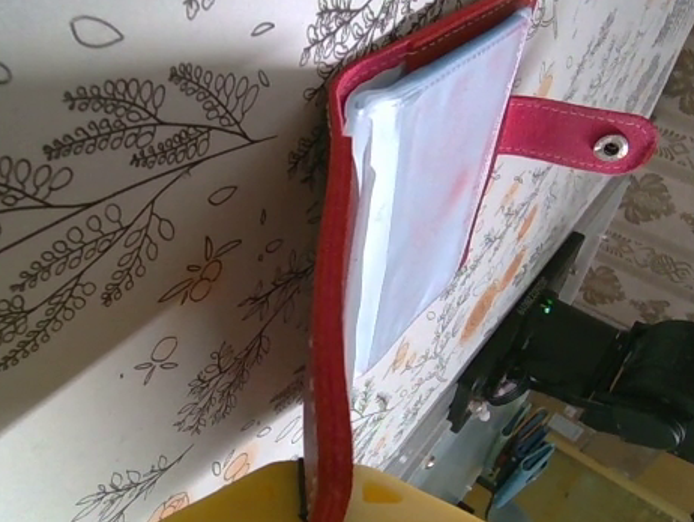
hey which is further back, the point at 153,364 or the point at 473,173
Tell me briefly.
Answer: The point at 473,173 is the more distant one.
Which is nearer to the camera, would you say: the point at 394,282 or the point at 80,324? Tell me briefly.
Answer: The point at 80,324, by the look of it.
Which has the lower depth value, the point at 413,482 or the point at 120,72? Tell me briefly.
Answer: The point at 120,72, by the look of it.
